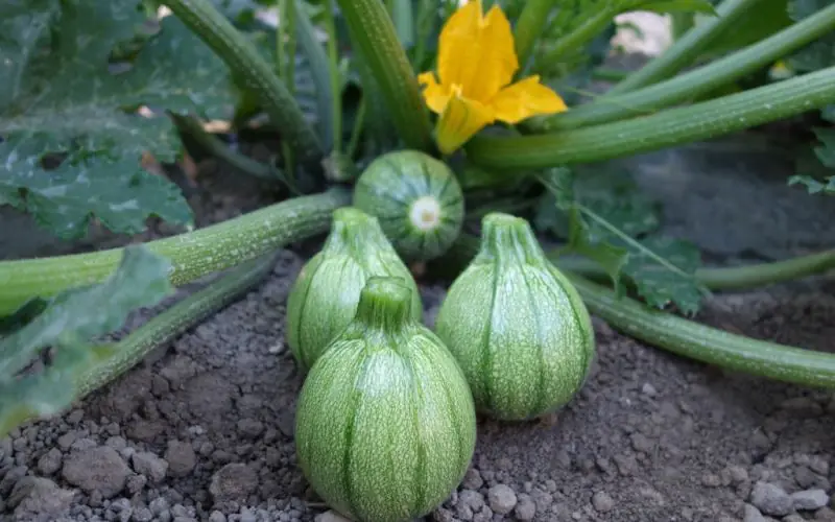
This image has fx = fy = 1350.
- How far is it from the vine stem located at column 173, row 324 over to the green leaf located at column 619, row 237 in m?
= 0.303
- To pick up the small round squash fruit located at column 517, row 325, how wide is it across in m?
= 0.082
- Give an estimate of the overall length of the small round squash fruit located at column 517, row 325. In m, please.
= 0.117
